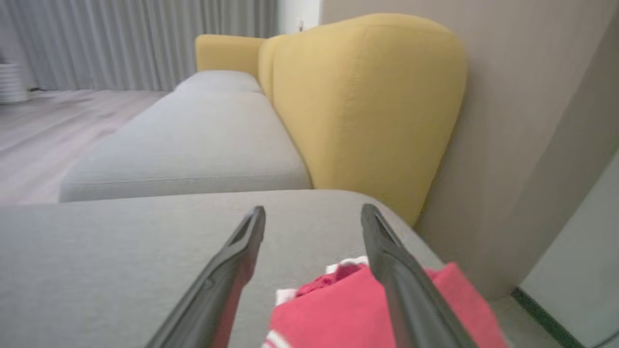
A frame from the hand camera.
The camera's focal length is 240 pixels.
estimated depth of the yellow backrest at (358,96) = 479 mm
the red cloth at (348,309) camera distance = 181 mm
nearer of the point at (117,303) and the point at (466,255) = The point at (117,303)
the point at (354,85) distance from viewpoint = 472 mm
